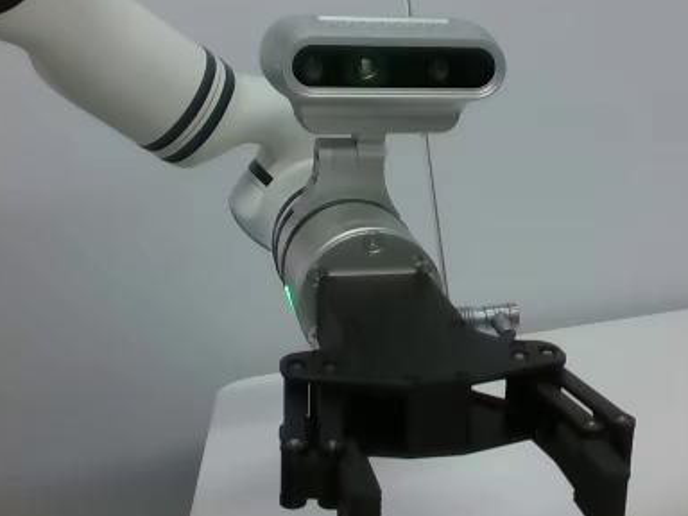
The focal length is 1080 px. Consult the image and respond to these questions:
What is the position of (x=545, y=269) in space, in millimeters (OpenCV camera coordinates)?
(159, 9, 849)

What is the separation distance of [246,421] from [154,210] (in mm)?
177

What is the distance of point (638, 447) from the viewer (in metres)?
0.652

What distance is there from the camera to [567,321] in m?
0.862

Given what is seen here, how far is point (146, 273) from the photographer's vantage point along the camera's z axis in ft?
2.774

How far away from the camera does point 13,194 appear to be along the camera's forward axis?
0.826 meters

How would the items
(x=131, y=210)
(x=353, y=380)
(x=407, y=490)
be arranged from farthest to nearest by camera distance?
(x=131, y=210)
(x=407, y=490)
(x=353, y=380)

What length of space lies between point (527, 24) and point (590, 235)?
173 millimetres

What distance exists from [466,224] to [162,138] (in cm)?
34.1

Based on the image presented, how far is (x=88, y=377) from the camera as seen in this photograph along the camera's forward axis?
0.866m

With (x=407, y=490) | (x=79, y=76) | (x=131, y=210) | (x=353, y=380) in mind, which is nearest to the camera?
(x=353, y=380)

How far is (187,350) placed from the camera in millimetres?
864

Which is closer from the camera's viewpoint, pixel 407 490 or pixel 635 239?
pixel 407 490

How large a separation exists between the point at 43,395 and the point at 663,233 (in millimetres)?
503

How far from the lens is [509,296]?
33.59 inches

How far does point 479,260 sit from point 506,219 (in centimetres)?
3.9

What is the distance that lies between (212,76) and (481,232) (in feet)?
1.118

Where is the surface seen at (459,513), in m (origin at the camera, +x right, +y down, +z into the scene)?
(0.064, 0.141, 0.605)

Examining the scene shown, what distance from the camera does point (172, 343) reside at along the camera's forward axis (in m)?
0.862

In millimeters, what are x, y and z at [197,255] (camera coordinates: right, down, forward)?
(-113, -2, 843)

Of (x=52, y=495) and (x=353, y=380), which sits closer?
(x=353, y=380)

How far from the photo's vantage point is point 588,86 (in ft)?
2.669

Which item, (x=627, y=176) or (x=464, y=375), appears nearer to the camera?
(x=464, y=375)
